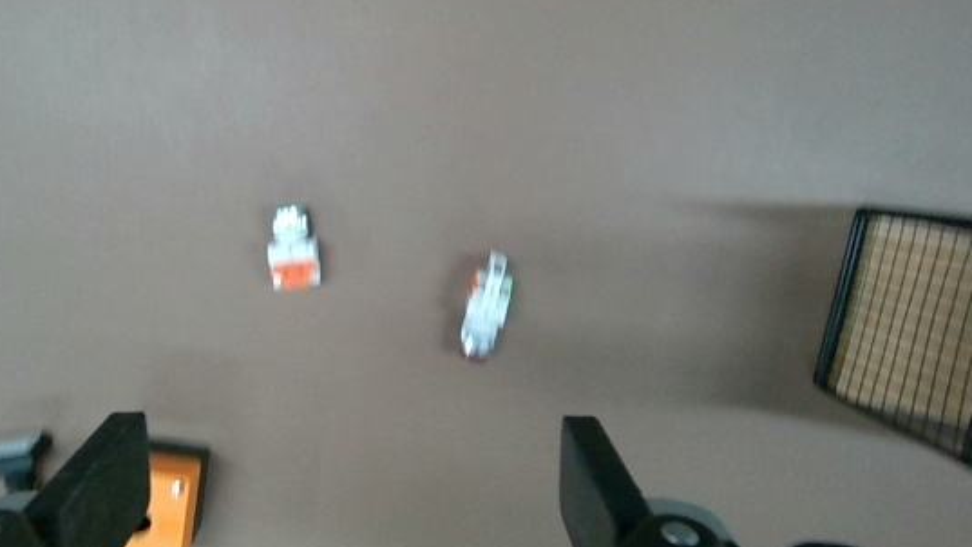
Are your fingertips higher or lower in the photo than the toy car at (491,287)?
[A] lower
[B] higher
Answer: A
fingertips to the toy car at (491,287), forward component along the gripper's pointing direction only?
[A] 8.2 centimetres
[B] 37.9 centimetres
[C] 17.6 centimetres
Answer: B
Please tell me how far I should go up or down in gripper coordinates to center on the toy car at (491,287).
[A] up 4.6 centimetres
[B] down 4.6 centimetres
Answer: B
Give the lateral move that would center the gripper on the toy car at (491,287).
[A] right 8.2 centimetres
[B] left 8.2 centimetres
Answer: A
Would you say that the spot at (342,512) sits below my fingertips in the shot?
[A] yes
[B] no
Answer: A
